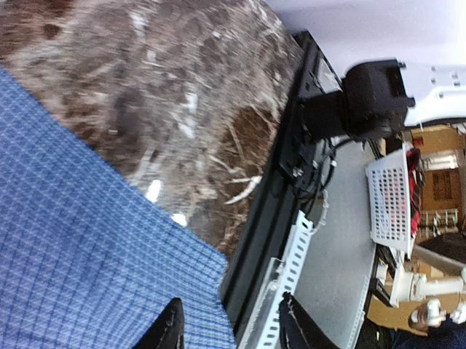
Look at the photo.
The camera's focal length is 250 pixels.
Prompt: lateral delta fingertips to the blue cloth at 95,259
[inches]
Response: 3.3 in to the left

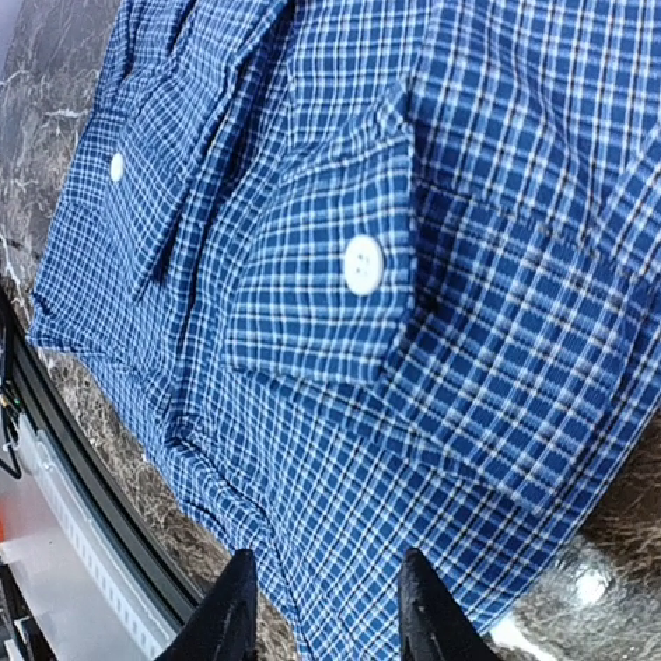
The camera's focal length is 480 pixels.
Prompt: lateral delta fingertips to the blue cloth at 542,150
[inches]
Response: 1.7 in to the right

